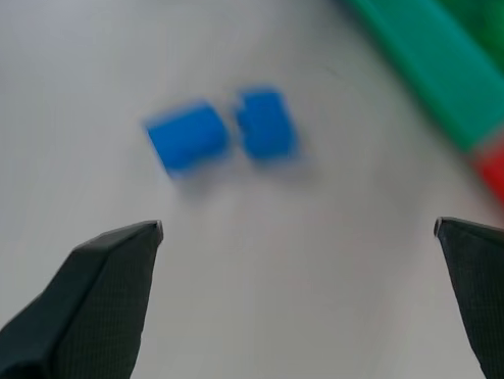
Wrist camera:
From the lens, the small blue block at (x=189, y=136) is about 188 millimetres away.
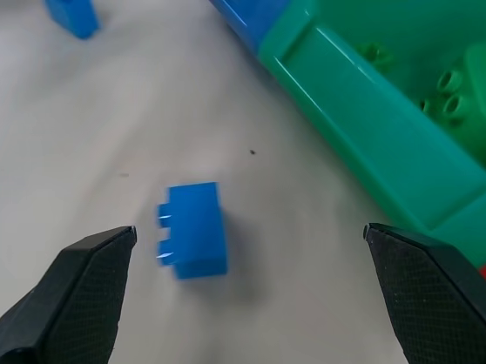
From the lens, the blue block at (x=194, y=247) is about 125 millimetres away.
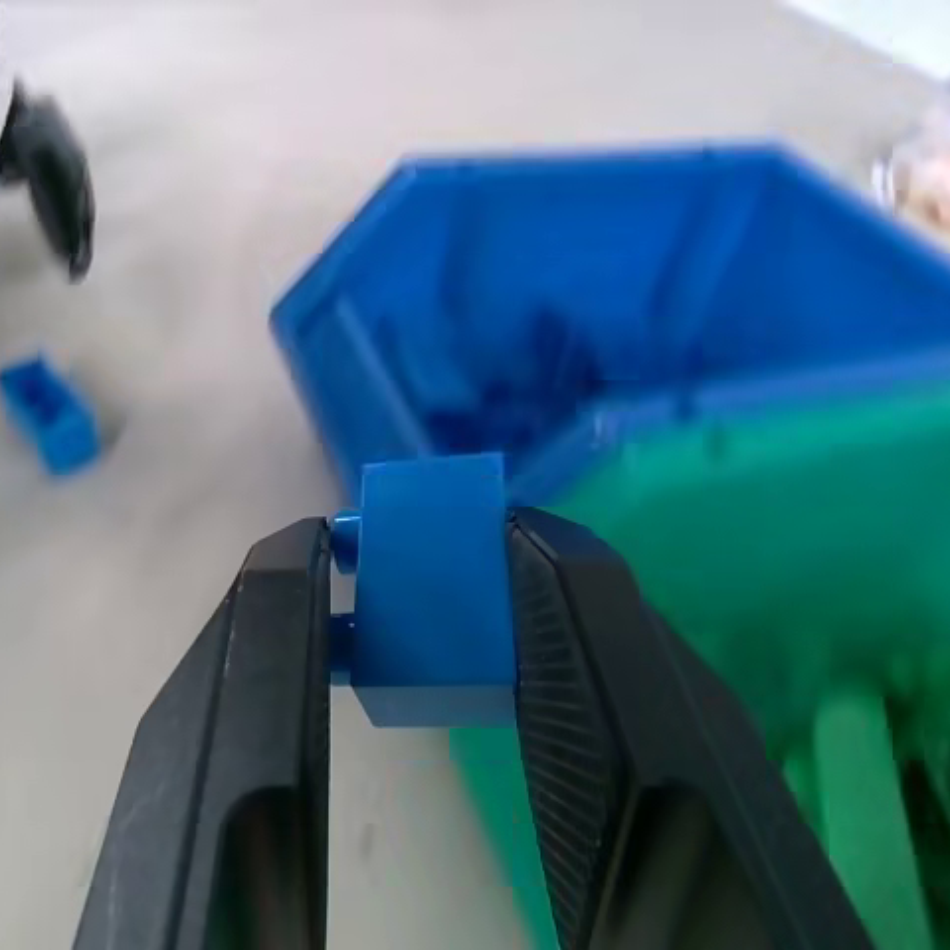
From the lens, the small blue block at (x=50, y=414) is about 234 millimetres away.
